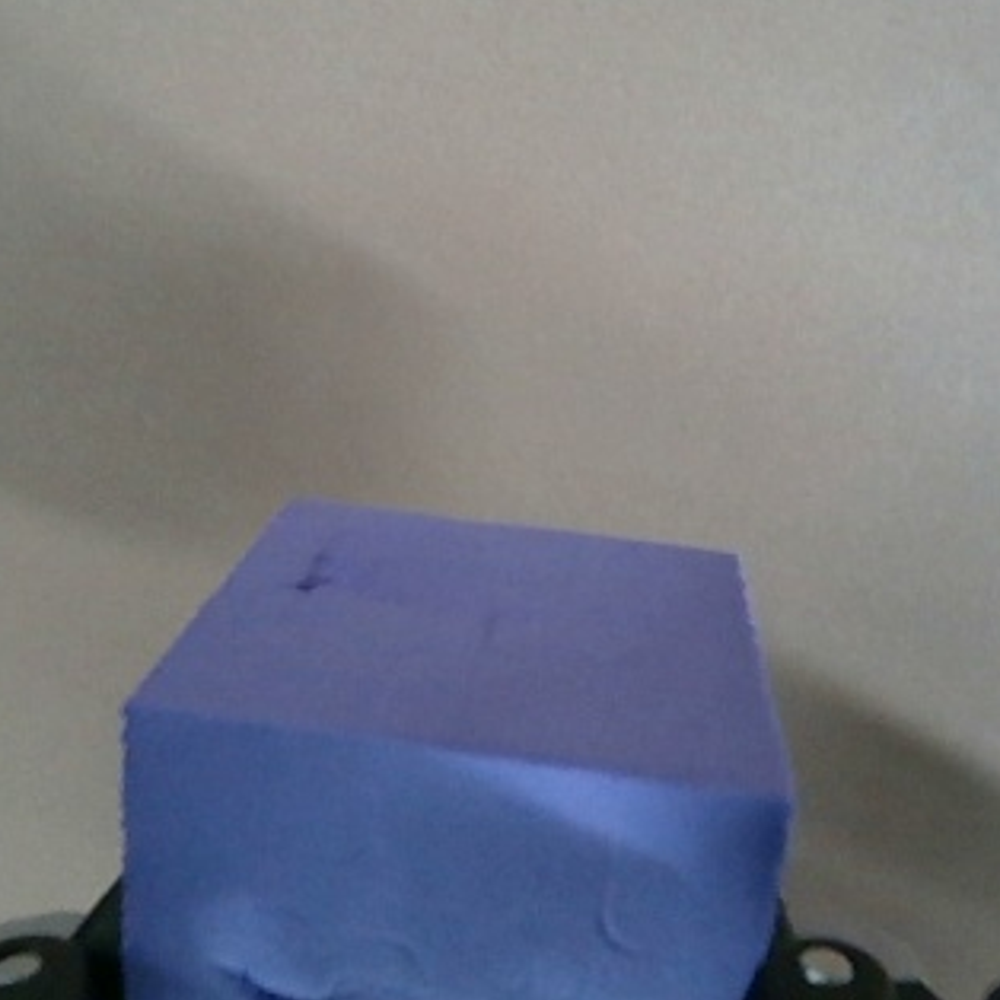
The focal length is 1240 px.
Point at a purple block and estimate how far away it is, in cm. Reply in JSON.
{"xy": [457, 794], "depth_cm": 10.5}
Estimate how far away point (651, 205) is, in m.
0.243
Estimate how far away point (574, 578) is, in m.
0.141
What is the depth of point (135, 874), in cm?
11.0
